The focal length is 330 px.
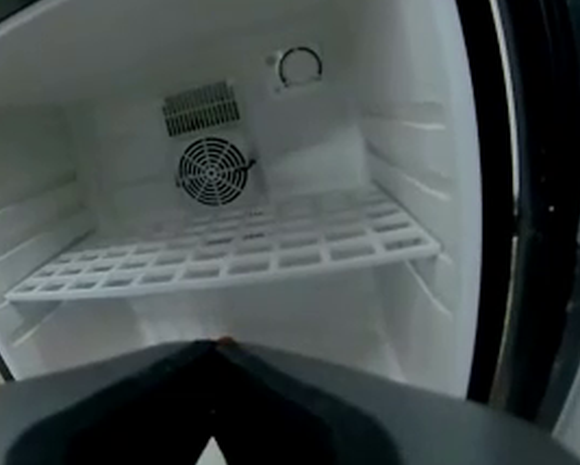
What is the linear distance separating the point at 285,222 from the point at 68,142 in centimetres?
28.8

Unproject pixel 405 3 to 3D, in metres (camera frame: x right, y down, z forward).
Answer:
(0.069, -0.122, 0.155)

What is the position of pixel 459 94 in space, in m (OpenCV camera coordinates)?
(0.083, -0.062, 0.144)

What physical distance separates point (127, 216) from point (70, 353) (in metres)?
0.180

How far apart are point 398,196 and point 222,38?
0.768ft

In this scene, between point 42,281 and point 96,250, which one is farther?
point 96,250

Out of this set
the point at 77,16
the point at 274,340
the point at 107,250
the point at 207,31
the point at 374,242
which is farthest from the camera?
the point at 274,340

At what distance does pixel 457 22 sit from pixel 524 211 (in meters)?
0.092

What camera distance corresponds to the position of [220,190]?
1.219 ft

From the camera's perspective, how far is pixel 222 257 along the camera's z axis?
0.821ft

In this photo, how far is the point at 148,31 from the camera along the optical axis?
0.209m

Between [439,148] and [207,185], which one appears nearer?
[439,148]

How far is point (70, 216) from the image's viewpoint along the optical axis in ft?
1.105

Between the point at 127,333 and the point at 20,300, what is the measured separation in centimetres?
20.6

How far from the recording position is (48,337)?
0.935ft

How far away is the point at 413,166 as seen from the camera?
22.2 centimetres

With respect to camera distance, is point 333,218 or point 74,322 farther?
point 74,322

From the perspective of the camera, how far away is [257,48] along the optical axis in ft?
1.038

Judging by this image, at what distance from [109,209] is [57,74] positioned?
0.654ft

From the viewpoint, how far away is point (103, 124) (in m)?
0.344

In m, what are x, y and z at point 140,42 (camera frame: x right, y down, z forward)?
(-0.122, -0.160, 0.227)

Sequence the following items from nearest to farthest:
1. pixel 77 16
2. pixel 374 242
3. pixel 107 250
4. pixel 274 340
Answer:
1. pixel 77 16
2. pixel 374 242
3. pixel 107 250
4. pixel 274 340

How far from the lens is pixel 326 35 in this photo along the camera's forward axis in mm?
310
